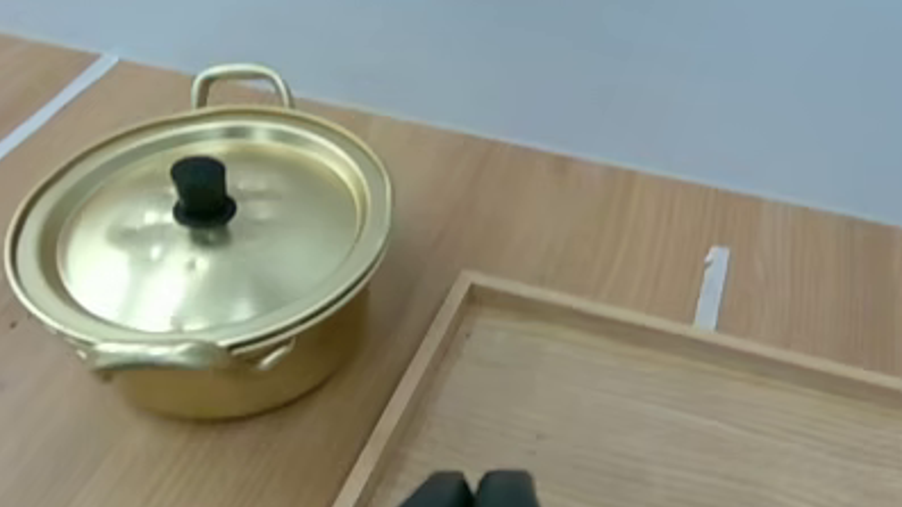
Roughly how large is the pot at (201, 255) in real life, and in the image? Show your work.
True size: about 16.5 cm
Edges: (110, 140), (337, 366)
Apparent size = sqrt((337 - 110)^2 + (366 - 140)^2) = 320 px
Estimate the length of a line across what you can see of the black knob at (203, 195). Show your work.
True size: about 3.2 cm
Edges: (201, 157), (205, 227)
Apparent size = sqrt((205 - 201)^2 + (227 - 157)^2) = 70 px
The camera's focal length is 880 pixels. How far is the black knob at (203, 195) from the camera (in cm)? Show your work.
Depth = focal length * true size / apparent size = 880 * 3.2 / 70 = 40.2 cm
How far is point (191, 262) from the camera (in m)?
0.38
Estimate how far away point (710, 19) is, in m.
0.49
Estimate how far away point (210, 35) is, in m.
0.59
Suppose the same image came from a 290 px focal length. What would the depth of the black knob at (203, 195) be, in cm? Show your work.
Depth = focal length * true size / apparent size = 290 * 3.2 / 70 = 13.3 cm
